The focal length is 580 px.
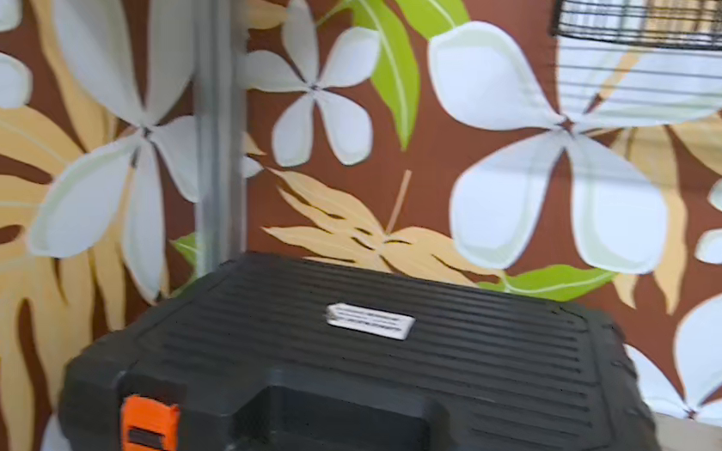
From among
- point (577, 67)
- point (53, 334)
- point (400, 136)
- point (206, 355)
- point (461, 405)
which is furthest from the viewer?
point (400, 136)

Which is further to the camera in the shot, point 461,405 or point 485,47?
point 485,47

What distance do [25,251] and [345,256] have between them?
299 mm

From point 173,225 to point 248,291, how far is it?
0.399 ft

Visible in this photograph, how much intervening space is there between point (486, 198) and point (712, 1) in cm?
21.1

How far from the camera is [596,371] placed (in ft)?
1.274

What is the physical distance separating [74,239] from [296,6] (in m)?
0.283

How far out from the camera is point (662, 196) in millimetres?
504

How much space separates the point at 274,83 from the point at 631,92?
1.038 ft

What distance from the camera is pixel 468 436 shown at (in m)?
0.301

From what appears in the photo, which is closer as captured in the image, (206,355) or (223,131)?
(206,355)

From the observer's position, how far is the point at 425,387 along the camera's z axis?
35.0cm

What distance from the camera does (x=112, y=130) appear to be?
1.478ft

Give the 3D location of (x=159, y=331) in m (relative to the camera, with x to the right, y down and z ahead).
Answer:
(-0.140, 0.070, 0.389)

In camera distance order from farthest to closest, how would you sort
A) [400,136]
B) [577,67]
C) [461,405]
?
[400,136], [577,67], [461,405]

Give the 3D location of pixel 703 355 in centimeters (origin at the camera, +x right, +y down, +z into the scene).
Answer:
(30.7, 11.2, 51.8)

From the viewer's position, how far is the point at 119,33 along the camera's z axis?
44.7cm

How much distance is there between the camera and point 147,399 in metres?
0.328

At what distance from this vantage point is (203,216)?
59.6 cm

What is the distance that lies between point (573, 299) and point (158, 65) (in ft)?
1.360

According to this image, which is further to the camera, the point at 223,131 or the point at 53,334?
the point at 223,131

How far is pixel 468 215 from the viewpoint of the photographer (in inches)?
21.74

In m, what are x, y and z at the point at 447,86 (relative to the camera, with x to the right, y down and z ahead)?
(0.075, -0.112, 0.537)
